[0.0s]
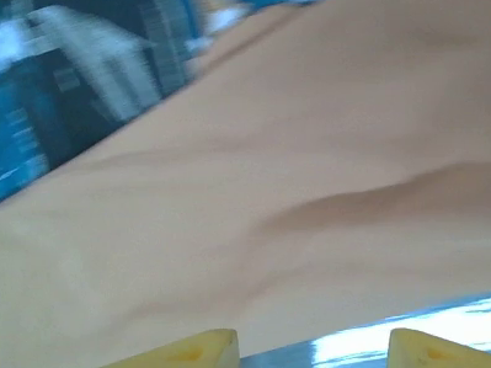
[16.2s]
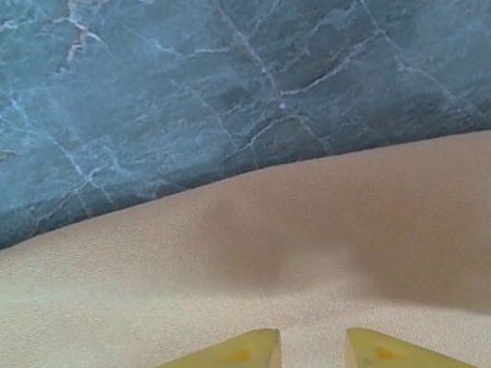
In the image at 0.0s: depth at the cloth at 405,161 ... 149 millimeters
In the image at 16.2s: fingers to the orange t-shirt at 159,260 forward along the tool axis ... 15 millimeters
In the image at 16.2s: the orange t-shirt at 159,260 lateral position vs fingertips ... Left by 33 millimeters
